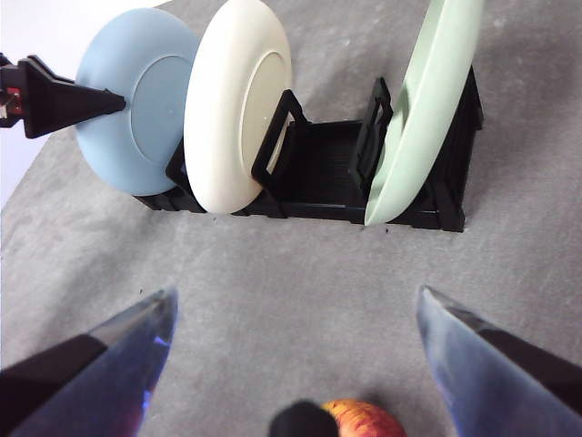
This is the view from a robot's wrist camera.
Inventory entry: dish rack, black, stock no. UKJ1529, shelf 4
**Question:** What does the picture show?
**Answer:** It shows a gripper's view of a grey surface with coloured plates standing in a rack and a reddish, fruit-like object near the bottom edge.

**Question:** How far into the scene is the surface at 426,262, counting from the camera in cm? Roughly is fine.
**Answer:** The camera sees the surface at 426,262 at a depth of 34 cm.

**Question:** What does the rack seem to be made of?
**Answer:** It seems to be made of black plastic.

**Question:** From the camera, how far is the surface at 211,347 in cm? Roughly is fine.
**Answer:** Along the camera's viewing axis, the surface at 211,347 is 40 cm out.

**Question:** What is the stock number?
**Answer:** UKJ1529

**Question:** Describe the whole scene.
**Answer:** A black rack on a grey surface holds three upright plates: one blue, one cream and one pale green. A black gripper-like tool reaches in from the left near the blue plate. At the bottom, the camera's own gripper fingers frame a red and yellow round object that is partly hidden.

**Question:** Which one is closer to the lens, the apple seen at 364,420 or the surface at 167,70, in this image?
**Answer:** Of the surface at 167,70 and the apple seen at 364,420, the one nearer the lens is the apple seen at 364,420.

